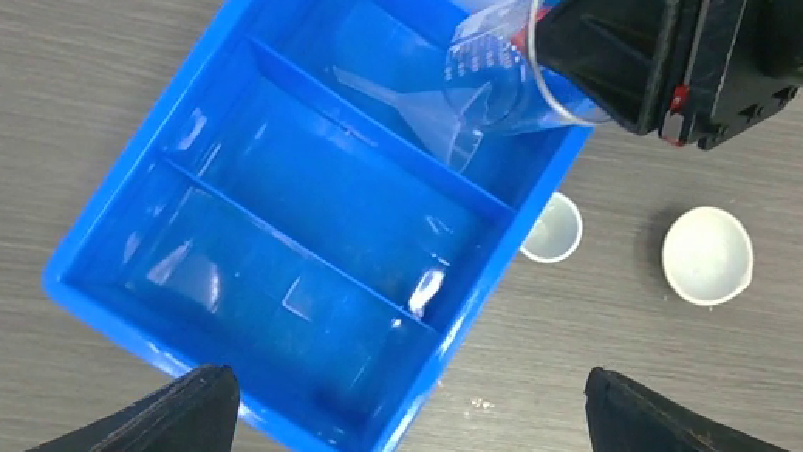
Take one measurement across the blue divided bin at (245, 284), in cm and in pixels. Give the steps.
Physical size ~ 19.4 cm
Edge pixels: (167, 90), (484, 301)
Apparent size = sqrt((484 - 167)**2 + (301 - 90)**2) = 381 px
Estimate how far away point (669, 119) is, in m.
0.190
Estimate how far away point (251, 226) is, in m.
0.390
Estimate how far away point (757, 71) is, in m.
0.179
